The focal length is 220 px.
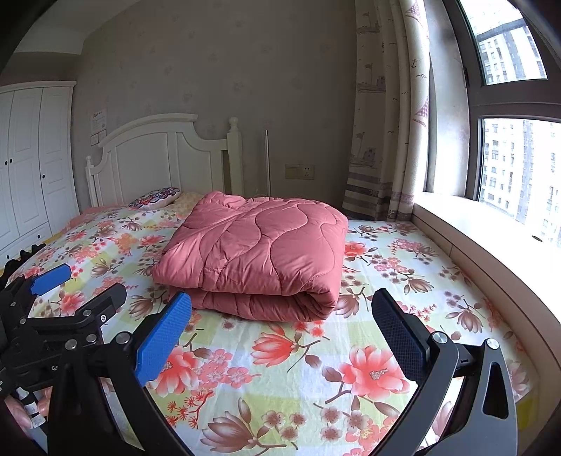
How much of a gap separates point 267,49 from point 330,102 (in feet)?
1.709

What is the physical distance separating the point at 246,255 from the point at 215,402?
0.171 meters

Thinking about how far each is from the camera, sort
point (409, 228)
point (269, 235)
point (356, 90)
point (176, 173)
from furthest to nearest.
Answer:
point (176, 173) > point (356, 90) > point (409, 228) > point (269, 235)

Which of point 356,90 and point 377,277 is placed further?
point 356,90

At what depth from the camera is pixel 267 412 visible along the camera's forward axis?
154 mm

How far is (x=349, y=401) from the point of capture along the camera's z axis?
6.23 inches

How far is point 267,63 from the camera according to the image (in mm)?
1005

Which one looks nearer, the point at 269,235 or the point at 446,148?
the point at 269,235

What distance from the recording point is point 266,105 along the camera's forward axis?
1.110 meters

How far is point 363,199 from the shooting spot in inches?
34.58

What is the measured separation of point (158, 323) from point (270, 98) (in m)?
1.300

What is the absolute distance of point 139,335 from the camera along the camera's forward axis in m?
0.064

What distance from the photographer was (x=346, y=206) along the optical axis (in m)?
0.958

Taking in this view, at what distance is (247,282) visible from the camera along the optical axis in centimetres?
23.7

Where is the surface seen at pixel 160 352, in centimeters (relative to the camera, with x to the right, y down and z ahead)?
(-5.0, 4.9, 6.9)

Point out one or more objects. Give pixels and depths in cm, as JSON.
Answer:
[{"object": "bed", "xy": [386, 368], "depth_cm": 18.7}, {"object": "pink quilted comforter", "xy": [256, 252], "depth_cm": 25.5}]

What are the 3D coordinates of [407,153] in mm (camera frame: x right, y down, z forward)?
(382, -241, 555)

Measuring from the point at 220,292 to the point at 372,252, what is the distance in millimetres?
330
